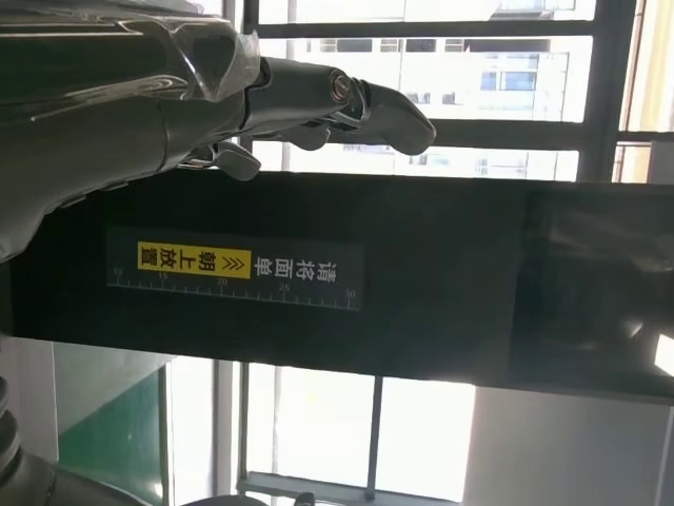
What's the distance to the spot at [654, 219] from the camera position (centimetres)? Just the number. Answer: 31.5
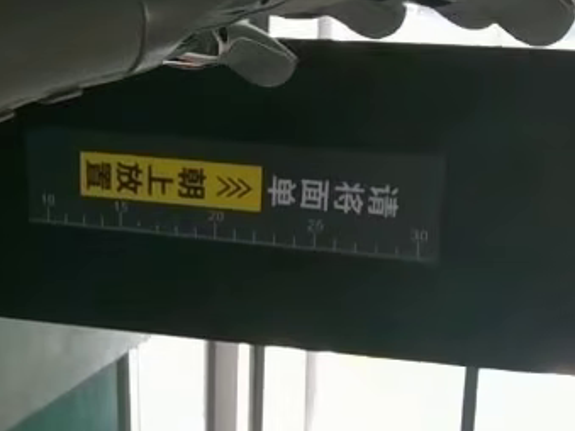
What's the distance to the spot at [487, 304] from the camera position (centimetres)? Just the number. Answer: 32.6
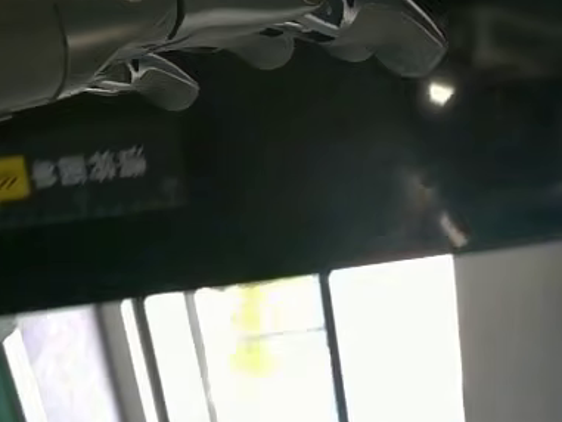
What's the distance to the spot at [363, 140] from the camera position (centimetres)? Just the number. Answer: 32.4
